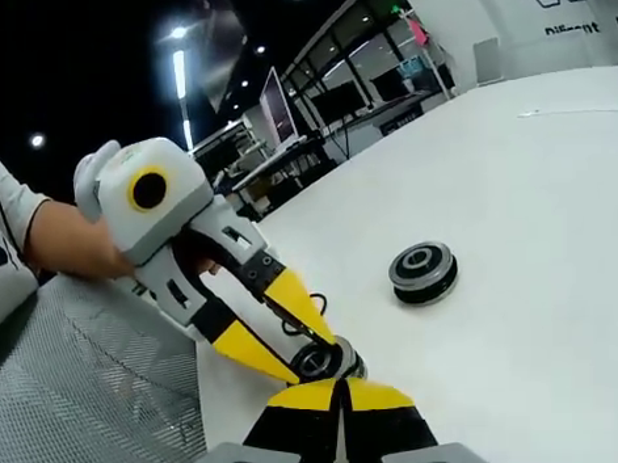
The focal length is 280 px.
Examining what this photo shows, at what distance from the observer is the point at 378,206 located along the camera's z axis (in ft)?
1.102

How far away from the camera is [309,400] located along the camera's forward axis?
0.263ft

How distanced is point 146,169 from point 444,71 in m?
2.752

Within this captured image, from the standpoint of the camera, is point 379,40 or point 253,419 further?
point 379,40

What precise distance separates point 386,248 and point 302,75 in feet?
17.080

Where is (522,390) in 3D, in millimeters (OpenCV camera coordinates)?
(84, 62, 72)

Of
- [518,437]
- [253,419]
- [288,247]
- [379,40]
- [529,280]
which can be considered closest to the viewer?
[518,437]

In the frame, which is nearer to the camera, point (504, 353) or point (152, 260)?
point (504, 353)

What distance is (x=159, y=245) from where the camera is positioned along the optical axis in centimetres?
14.7

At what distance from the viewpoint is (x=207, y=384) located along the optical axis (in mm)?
202

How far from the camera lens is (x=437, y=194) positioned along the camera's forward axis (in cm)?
27.1

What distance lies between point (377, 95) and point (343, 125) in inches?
63.92

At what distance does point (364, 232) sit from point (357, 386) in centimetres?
21.1

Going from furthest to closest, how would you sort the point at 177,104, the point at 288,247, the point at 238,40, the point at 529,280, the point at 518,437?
1. the point at 177,104
2. the point at 238,40
3. the point at 288,247
4. the point at 529,280
5. the point at 518,437

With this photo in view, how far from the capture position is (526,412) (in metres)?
0.063

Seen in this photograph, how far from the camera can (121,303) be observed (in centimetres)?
26.9

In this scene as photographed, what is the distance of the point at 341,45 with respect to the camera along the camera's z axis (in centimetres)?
361.3

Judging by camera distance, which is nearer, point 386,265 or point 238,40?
point 386,265

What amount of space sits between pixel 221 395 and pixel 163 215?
0.142m

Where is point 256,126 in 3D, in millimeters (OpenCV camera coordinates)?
(-961, -1887, 4702)

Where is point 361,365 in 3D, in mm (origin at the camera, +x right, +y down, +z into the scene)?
(27, 70, 131)

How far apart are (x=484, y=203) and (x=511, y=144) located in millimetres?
150

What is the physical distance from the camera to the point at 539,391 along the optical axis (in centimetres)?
6.6
